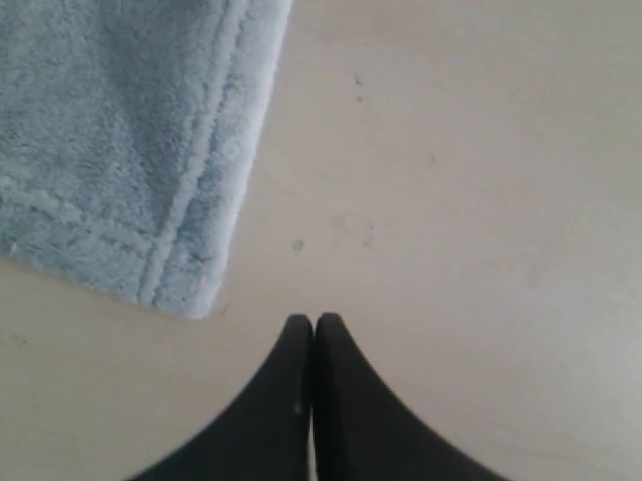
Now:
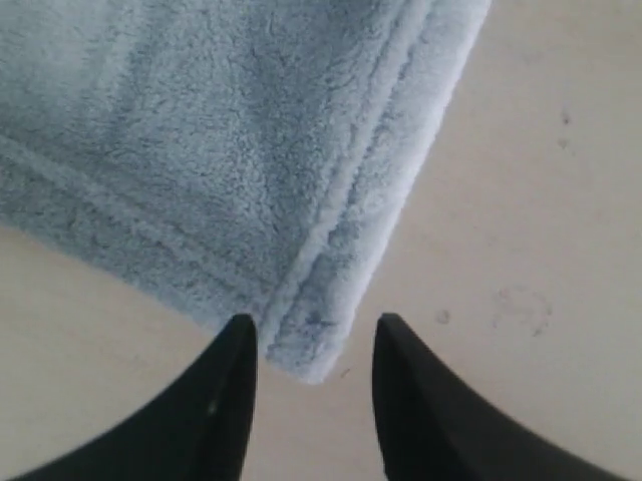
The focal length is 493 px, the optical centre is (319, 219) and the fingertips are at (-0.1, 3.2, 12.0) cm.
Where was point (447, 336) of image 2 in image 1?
[303, 259]
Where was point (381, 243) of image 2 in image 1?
[242, 183]
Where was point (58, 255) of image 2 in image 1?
out of view
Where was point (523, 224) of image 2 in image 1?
[343, 161]
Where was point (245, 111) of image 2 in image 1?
[106, 80]
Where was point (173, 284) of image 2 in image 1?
[53, 244]
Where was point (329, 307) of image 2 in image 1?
[206, 244]
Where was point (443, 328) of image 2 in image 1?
[299, 253]
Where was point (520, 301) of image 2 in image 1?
[351, 222]
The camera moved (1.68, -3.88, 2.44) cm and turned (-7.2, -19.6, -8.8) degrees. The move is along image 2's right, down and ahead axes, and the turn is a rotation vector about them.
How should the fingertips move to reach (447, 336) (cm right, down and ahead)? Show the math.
Match in image 1: (303, 259)
Lens distortion: small
With the camera's turn undone = (303, 259) rotated by (7.2, 19.6, 8.8) degrees = (475, 207)
Parallax in y = 207 - 336 = -129 px
Pixels from centre = 207 - 219 = -12 px
Depth = (focal length * move down - pixels from centre * move ahead) / parallax = (493 * (-3.88) - (-12) * 2.44) / (-129) = (-1912.84 - (-29.28)) / (-129) = -1883.56 / (-129) = 14.6 cm
Right of the camera = (x - centre x) * depth / focal length = (447 - 319) * 14.6 / 493 = 3.8 cm
Down from the camera = (y - centre y) * depth / focal length = (336 - 219) * 14.6 / 493 = 3.5 cm
From the fingertips = (right, down, depth) - fingertips = (3.8, 3.5, 14.6) - (-0.1, 3.2, 12.0) = (3.9, 0.3, 2.6) cm
Between the fingers? no
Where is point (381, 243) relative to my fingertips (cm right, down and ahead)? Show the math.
Match in image 1: (242, 183)
Lens distortion: small
With the camera's turn undone = (242, 183) rotated by (7.2, 19.6, 8.8) degrees = (424, 120)
Parallax in y = 120 - 243 = -123 px
Pixels from centre = 120 - 219 = -99 px
Depth = (focal length * move down - pixels from centre * move ahead) / parallax = (493 * (-3.88) - (-99) * 2.44) / (-123) = (-1912.84 - (-241.56)) / (-123) = -1671.28 / (-123) = 13.6 cm
Right of the camera = (x - centre x) * depth / focal length = (381 - 319) * 13.6 / 493 = 1.7 cm
Down from the camera = (y - centre y) * depth / focal length = (243 - 219) * 13.6 / 493 = 0.7 cm
From the fingertips = (right, down, depth) - fingertips = (1.7, 0.7, 13.6) - (-0.1, 3.2, 12.0) = (1.8, -2.5, 1.6) cm
Between the fingers? no
